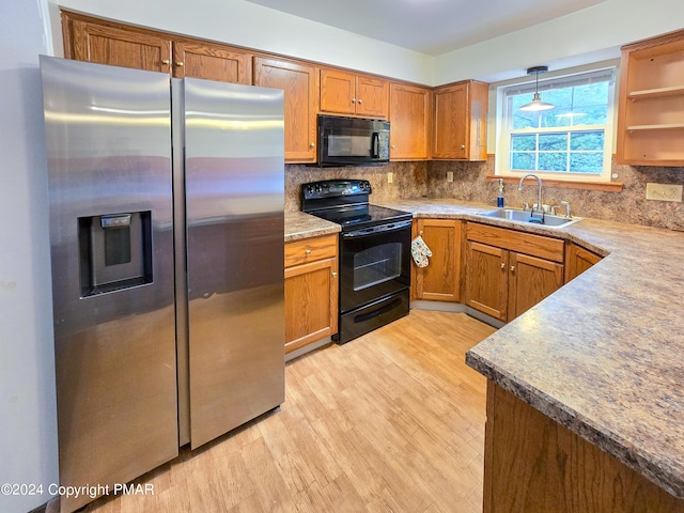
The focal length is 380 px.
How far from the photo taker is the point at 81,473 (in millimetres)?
1484

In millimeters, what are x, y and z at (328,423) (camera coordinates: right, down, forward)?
(-71, 892, 2006)

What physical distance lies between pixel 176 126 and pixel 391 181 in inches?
105

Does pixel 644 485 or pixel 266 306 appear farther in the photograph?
pixel 266 306

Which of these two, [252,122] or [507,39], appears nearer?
[252,122]

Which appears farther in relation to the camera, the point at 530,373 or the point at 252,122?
the point at 252,122

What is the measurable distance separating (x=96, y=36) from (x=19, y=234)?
129 centimetres

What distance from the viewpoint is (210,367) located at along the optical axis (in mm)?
1771

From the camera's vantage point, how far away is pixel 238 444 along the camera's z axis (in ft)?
6.13

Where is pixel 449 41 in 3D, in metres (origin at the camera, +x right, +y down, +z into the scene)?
(0.91, -1.83, 3.20)

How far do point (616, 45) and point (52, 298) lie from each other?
3.39 meters

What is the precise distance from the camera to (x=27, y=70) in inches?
50.9

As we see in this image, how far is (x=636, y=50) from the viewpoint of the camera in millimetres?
2361

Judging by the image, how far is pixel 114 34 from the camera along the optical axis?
2049 mm

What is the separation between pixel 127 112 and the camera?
1.40 metres

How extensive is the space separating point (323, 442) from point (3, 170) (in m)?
1.72

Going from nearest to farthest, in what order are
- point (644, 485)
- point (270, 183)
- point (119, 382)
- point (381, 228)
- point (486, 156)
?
point (644, 485) → point (119, 382) → point (270, 183) → point (381, 228) → point (486, 156)

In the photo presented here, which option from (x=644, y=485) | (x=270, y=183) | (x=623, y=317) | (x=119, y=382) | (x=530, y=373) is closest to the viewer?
(x=644, y=485)

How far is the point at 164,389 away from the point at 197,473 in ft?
1.37

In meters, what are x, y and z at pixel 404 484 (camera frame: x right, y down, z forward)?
(0.27, 0.99, 1.63)

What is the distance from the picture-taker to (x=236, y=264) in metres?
1.78

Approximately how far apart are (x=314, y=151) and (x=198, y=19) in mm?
1104

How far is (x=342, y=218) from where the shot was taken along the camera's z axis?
3.02 metres
